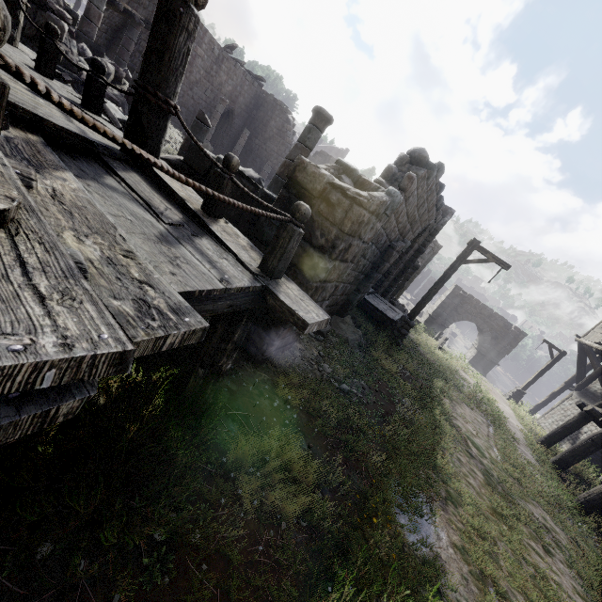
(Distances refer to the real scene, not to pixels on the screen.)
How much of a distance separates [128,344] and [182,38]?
3.70 m

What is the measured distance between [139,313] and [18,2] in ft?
23.9

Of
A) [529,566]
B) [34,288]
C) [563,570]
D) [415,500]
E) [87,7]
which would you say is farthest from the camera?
[87,7]

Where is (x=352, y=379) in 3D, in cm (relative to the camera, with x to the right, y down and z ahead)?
(116, 178, 683)

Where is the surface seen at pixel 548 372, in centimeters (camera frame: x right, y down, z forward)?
(4815, 1379, 5847)

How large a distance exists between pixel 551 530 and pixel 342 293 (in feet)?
22.5

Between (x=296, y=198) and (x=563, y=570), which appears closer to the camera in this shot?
(x=296, y=198)

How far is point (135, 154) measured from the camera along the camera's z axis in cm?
158

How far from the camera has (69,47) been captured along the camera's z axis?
780 centimetres

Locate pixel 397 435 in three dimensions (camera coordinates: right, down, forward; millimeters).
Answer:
(1926, 2677, 6012)

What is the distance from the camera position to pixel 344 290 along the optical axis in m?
8.71

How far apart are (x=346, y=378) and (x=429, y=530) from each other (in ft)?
10.3

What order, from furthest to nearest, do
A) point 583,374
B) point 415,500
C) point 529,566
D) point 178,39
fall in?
point 583,374, point 529,566, point 415,500, point 178,39

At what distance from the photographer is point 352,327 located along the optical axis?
9.29m

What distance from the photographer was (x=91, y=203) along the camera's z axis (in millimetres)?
2314

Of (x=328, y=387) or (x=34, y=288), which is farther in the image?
(x=328, y=387)

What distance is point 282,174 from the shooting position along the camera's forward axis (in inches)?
321

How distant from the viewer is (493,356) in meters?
28.8

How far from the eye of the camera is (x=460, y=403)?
9914 millimetres

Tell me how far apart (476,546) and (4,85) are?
20.8 feet

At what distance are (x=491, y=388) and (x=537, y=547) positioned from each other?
14231mm

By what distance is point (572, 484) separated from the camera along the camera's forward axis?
33.0 ft

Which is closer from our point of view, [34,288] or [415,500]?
[34,288]
